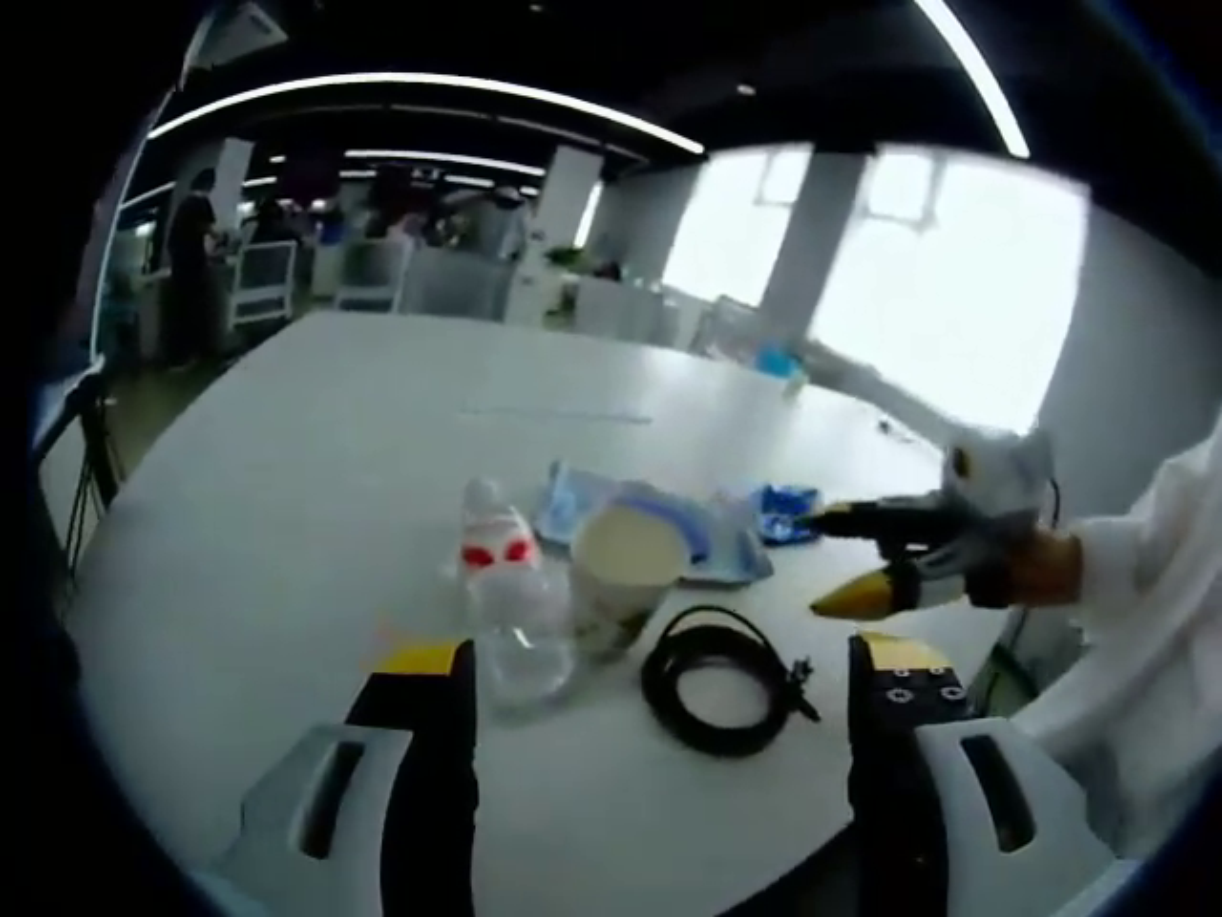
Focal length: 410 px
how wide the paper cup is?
0.058 m
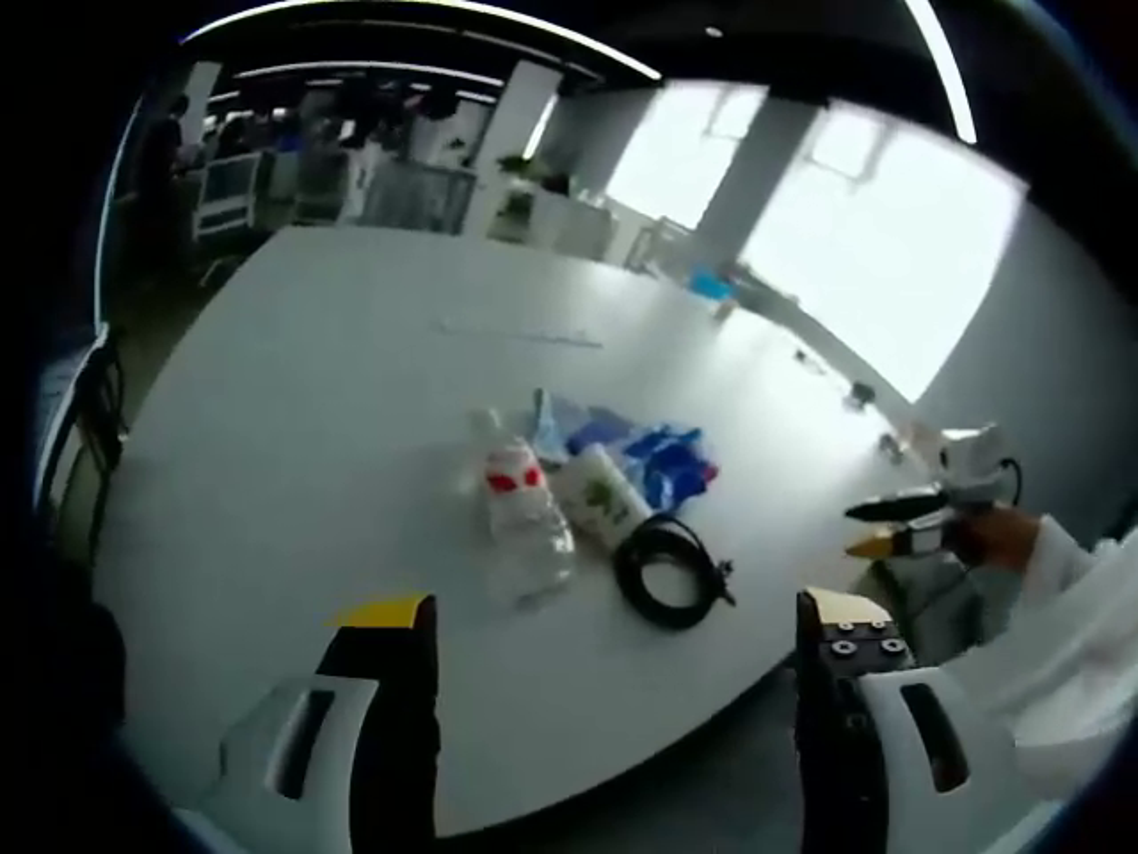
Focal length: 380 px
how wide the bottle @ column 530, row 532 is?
0.054 m
